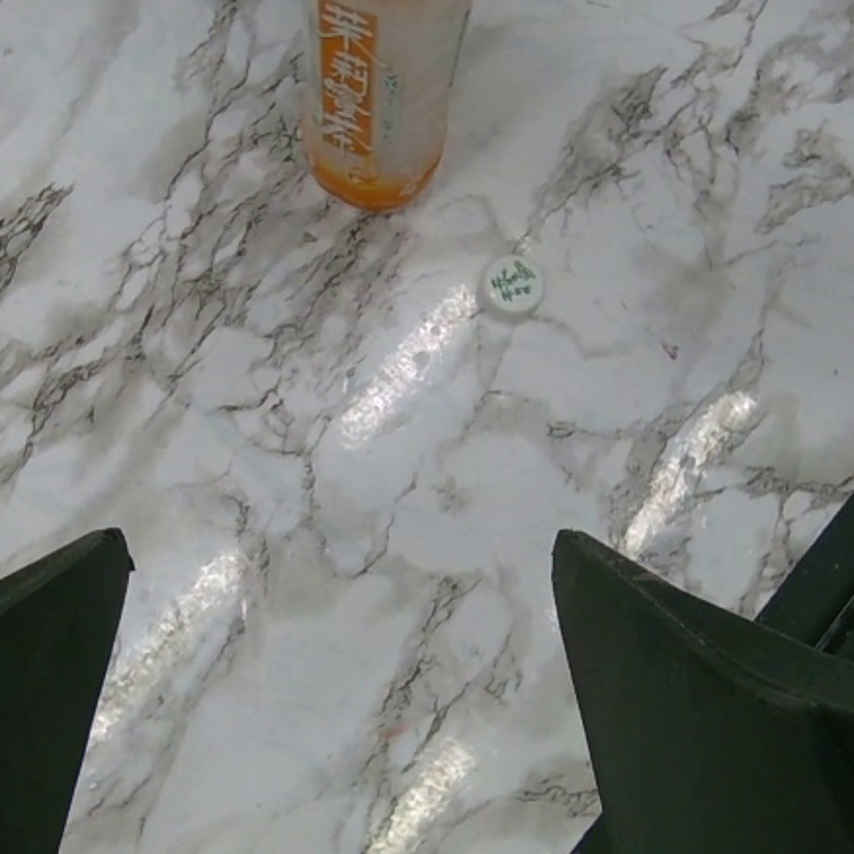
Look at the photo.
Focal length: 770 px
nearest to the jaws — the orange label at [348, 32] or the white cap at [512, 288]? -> The orange label.
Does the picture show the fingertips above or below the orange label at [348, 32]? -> Below.
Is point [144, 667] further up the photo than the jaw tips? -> No.
